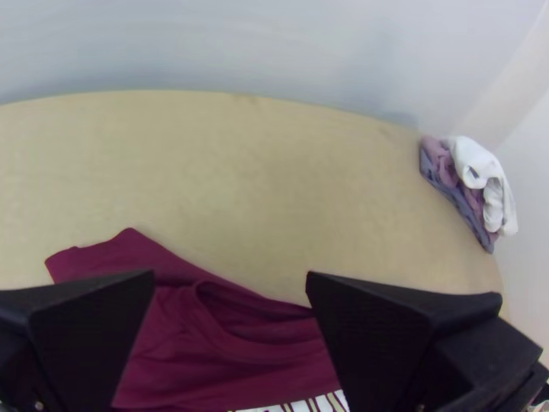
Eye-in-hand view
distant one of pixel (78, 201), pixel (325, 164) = pixel (325, 164)
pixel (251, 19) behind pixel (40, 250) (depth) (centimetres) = 14.2
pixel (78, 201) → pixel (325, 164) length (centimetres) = 31.3
